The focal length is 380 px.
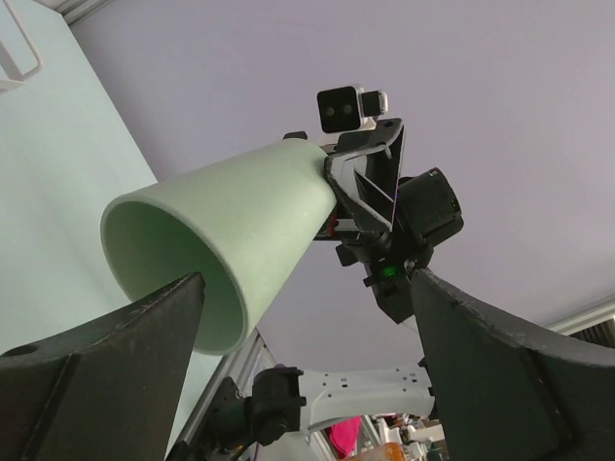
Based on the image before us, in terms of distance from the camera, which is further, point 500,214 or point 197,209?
point 500,214

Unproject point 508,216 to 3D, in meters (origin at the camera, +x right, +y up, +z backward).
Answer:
(0.411, 0.029, -0.770)

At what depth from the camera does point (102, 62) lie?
2.531 ft

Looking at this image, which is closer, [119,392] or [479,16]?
[119,392]

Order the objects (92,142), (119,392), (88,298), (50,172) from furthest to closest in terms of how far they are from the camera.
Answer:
(92,142) → (50,172) → (88,298) → (119,392)

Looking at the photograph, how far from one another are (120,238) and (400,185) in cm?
27.7

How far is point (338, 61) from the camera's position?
28.94 inches

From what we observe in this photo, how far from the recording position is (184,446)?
0.490 meters

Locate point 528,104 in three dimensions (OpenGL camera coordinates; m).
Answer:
(0.422, 0.240, -0.718)

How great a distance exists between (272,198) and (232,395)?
21.71 inches

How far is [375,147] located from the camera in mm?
284

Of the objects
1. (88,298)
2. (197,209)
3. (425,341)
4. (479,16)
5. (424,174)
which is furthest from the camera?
(479,16)

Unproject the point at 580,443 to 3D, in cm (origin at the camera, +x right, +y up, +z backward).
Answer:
(4.3, -3.4, -5.9)

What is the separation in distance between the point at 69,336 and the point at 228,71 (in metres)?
0.760

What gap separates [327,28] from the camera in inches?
28.50

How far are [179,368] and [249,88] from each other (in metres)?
0.722

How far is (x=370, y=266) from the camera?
0.411 meters

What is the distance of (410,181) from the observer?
38.0cm

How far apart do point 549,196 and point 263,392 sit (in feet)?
2.165

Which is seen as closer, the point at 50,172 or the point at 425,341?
the point at 425,341

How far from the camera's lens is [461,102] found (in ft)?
2.394

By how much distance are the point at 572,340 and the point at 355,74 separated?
0.735m

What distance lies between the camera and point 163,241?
20.2cm
